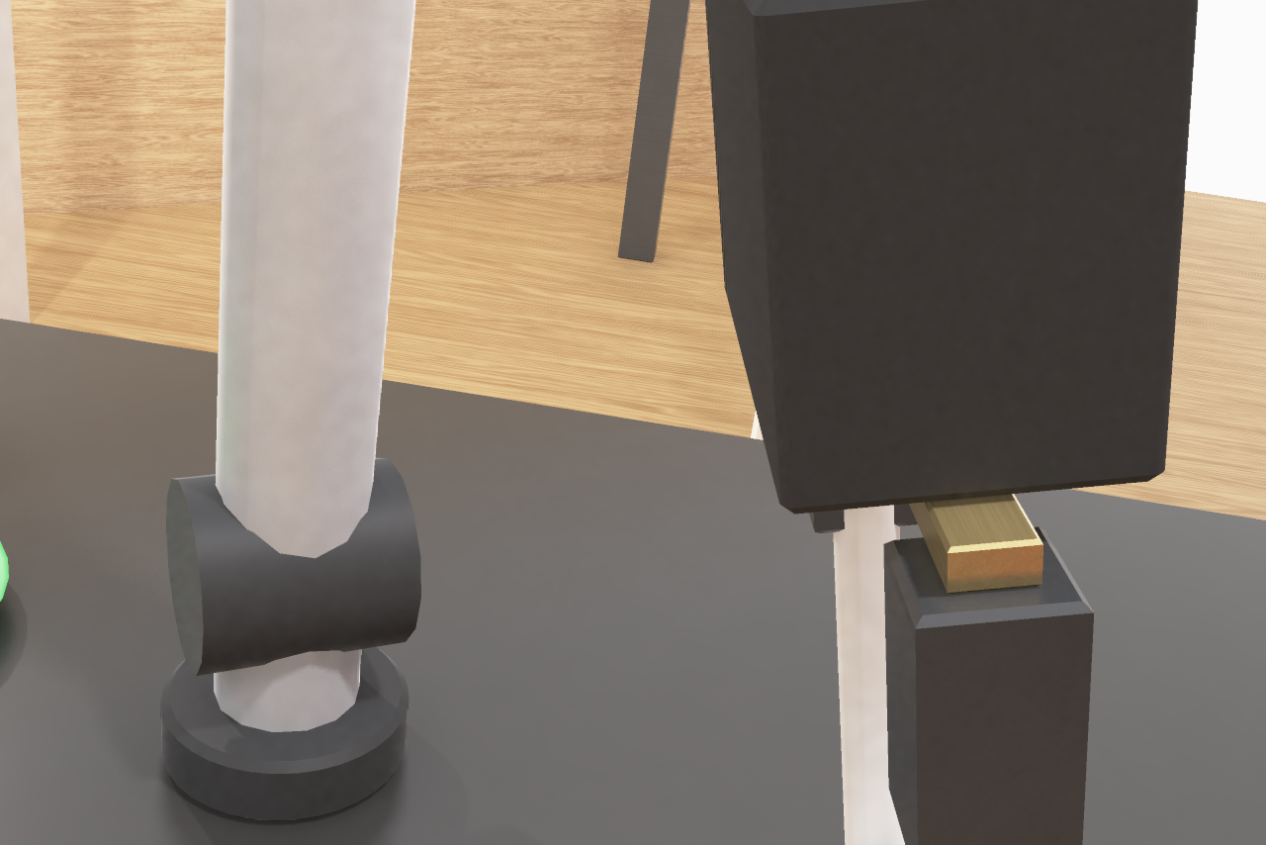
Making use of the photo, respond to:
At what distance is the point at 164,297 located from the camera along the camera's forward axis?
3029mm

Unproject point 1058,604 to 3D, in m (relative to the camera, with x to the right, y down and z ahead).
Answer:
(0.046, 0.020, 0.154)

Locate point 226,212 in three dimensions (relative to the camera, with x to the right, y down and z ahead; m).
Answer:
(-0.160, -0.083, 0.559)

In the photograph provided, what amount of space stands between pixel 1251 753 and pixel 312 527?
543 millimetres

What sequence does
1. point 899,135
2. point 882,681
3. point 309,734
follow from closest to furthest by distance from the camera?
point 899,135 → point 882,681 → point 309,734

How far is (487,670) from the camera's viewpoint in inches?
30.90

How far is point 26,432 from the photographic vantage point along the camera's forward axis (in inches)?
37.79

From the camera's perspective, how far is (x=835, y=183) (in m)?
0.147

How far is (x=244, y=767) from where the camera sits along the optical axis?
64.2 cm

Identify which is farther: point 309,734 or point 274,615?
point 309,734

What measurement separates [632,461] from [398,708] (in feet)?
1.245

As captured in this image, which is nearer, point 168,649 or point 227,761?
point 227,761

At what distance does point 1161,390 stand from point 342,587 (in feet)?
1.685

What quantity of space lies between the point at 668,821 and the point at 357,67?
386 mm

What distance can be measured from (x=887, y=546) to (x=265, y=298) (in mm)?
431

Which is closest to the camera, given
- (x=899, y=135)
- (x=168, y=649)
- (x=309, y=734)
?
(x=899, y=135)

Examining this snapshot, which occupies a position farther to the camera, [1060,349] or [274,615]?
[274,615]

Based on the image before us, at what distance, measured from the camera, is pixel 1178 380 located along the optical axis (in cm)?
334.8

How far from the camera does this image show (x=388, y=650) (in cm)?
79.0

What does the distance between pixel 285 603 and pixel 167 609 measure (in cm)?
21.2

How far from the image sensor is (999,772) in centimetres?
16.2

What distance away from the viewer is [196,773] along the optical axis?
25.70 inches

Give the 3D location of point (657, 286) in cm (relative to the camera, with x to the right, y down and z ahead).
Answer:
(5.9, -33.2, 347.7)
